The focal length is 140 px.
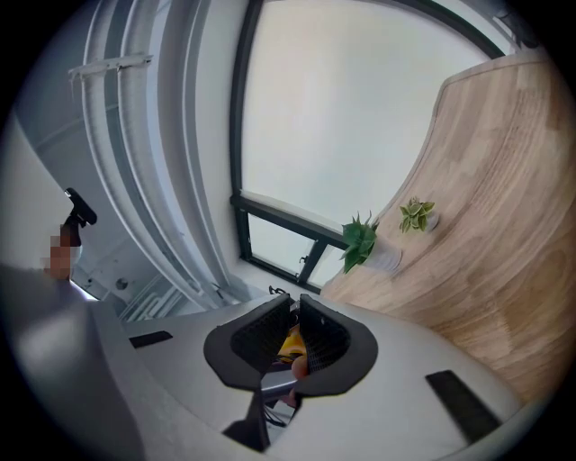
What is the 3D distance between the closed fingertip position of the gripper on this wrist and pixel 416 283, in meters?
0.288

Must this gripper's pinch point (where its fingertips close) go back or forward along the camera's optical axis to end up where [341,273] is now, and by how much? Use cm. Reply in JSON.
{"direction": "forward", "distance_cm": 64.0}

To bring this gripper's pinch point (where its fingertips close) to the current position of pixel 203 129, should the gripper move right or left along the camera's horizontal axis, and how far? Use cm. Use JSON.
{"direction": "left", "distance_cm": 52.4}

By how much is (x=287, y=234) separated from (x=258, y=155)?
2.354ft

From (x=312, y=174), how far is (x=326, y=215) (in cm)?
33.7

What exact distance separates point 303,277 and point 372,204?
3.720ft

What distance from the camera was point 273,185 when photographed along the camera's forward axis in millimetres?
1030

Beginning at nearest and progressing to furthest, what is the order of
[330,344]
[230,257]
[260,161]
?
[330,344]
[260,161]
[230,257]

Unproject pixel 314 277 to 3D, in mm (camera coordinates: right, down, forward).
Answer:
(231, 562, 1540)

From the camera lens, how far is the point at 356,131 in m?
0.616

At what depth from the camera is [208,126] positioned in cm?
61.3

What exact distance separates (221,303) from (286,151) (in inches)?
100.68

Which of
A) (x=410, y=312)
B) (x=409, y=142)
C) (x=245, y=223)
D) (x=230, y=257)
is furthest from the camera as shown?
(x=230, y=257)

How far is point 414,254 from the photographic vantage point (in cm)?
25.5

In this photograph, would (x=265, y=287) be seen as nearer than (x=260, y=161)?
No

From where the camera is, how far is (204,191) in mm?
835

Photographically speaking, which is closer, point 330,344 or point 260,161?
point 330,344

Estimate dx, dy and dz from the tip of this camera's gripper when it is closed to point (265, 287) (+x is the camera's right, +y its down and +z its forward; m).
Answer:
(-0.349, 0.655, 1.467)

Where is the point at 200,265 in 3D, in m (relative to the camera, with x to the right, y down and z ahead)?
(-1.073, 0.398, 1.330)

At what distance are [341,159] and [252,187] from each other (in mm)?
748

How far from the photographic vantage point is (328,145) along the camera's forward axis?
72.3cm

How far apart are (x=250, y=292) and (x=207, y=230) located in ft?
3.680

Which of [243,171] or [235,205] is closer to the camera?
[243,171]

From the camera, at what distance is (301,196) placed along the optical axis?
101.5 cm

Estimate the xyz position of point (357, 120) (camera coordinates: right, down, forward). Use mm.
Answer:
(341, -599, 579)

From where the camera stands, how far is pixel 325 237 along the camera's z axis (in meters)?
1.031

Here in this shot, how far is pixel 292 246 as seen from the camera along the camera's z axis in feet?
4.417
